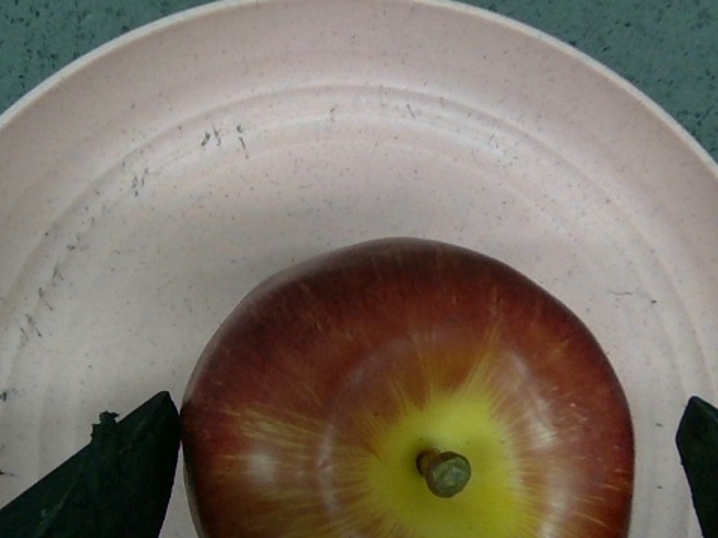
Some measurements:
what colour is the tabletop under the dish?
dark green with dark specks
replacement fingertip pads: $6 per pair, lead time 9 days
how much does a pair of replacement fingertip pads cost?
A pair of replacement fingertip pads costs $6.
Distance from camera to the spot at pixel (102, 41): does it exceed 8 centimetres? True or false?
true
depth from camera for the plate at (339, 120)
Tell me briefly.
The depth of the plate at (339, 120) is 16.9 centimetres.
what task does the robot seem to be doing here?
picking up or placing a fruit
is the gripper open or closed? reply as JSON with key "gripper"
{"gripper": "open"}
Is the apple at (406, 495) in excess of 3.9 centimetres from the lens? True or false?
true
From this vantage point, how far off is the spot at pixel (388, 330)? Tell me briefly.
Along the camera's viewing axis, the spot at pixel (388, 330) is 8.5 centimetres out.
